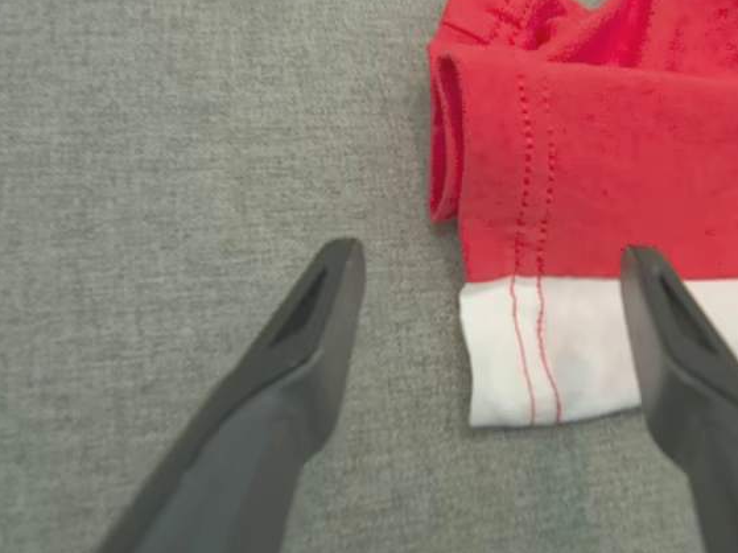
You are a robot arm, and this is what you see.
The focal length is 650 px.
Need depth of the spot at pixel [184, 151] from the camera.
Answer: 5.1 inches
Need depth of the spot at pixel [618, 395] from the camera.
Answer: 4.7 inches
Need depth of the spot at pixel [590, 327] from the camera.
Answer: 4.9 inches
Need depth of the spot at pixel [577, 193] from the camera.
Answer: 4.8 inches
